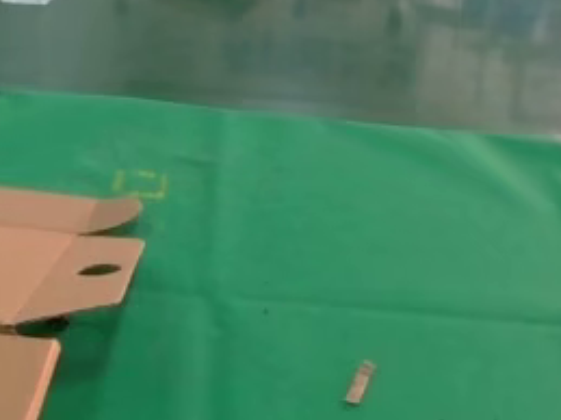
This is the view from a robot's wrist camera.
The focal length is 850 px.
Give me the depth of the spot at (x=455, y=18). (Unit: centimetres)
Approximately 343.7 cm.
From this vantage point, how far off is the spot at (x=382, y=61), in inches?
About 117.5 in.
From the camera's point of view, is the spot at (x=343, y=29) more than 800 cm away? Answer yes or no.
No.
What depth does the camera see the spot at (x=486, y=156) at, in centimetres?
Roughly 73.0 cm.
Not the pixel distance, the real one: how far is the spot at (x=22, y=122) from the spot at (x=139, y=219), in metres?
Around 0.182 m, point to point.
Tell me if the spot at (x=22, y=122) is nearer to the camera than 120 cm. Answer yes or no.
Yes.
